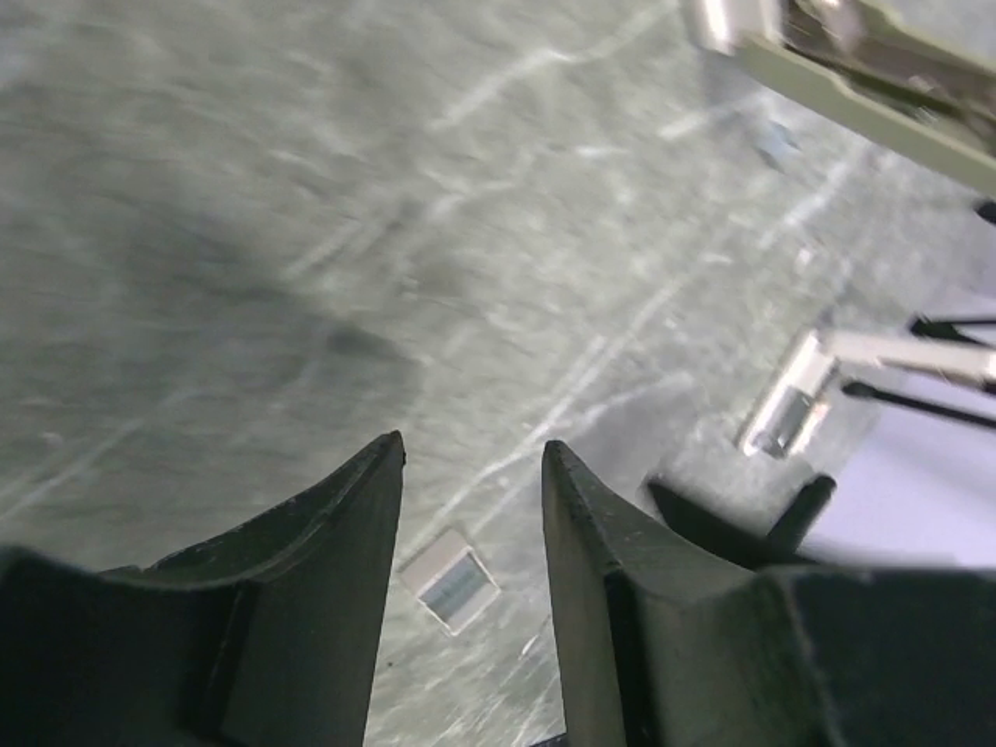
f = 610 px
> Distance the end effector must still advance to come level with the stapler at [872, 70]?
Approx. 0.111 m
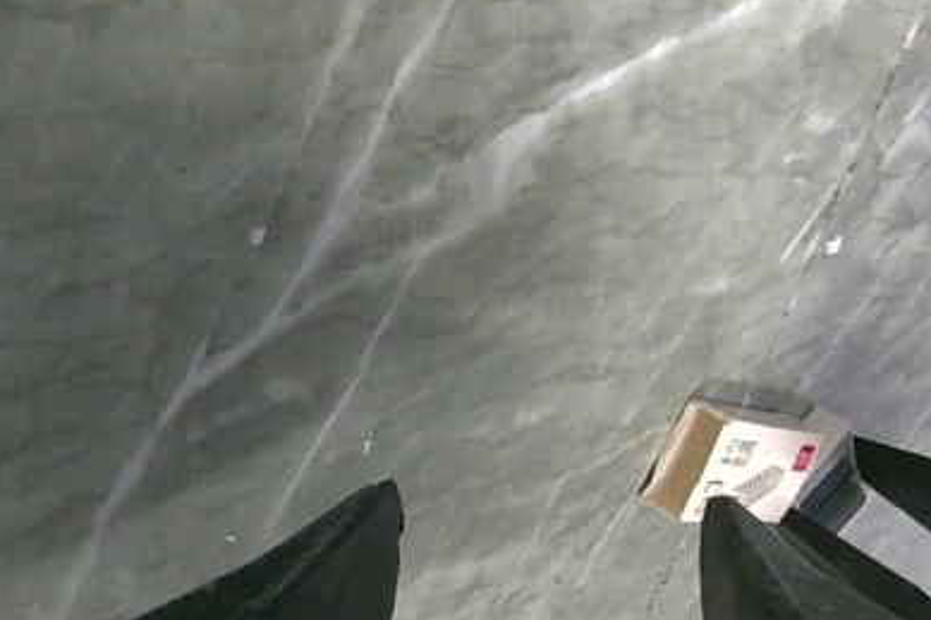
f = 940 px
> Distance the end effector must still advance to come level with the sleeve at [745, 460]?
Approx. 0.066 m
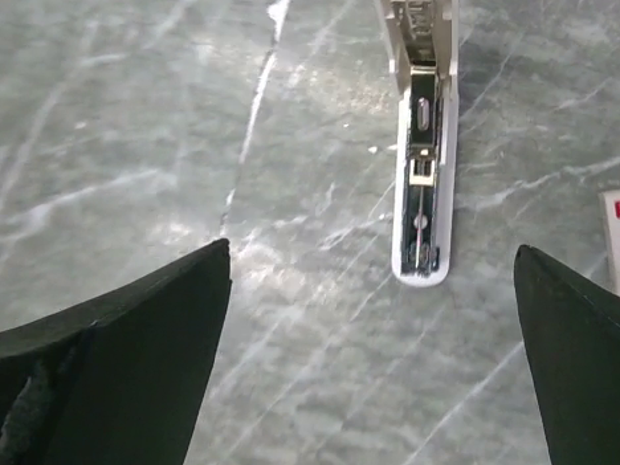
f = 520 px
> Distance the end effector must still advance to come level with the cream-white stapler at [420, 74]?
Approx. 0.101 m
